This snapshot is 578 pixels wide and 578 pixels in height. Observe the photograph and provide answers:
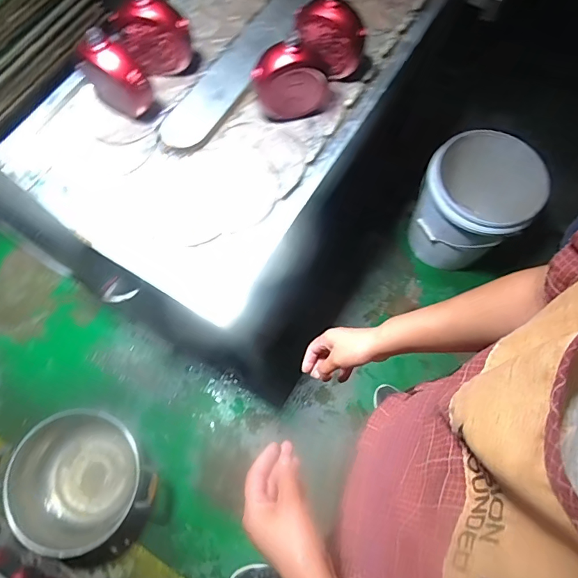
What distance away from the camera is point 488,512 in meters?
0.240

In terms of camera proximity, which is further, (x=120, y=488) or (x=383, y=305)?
(x=383, y=305)

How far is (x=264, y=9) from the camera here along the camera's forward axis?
2.968ft

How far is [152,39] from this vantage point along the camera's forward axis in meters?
0.771

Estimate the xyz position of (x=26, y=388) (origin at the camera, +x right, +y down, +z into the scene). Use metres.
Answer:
(-0.835, 0.317, 1.350)

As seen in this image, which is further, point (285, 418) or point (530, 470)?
point (285, 418)

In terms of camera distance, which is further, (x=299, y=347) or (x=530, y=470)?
(x=299, y=347)

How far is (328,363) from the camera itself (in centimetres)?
59.0

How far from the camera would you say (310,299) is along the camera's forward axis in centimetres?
135.9

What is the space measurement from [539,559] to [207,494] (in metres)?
1.184

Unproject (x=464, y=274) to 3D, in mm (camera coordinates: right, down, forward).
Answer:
(596, -49, 1445)

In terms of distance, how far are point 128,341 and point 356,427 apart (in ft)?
2.493

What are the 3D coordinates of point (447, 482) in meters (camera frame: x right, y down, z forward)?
(0.108, 0.132, 0.289)

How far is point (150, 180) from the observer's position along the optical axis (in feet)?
2.623

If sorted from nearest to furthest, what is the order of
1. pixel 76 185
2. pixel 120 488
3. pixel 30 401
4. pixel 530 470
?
1. pixel 530 470
2. pixel 76 185
3. pixel 120 488
4. pixel 30 401

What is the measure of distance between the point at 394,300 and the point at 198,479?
81.9 cm

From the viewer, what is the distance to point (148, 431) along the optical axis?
1266 mm

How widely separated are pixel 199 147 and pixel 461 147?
2.555 feet

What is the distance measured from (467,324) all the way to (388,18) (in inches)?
30.15

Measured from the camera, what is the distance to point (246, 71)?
84.1 cm

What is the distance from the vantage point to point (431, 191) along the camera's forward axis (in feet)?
3.856

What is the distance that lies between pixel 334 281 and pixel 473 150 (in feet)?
1.837

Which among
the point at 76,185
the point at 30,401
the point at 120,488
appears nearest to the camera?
the point at 76,185
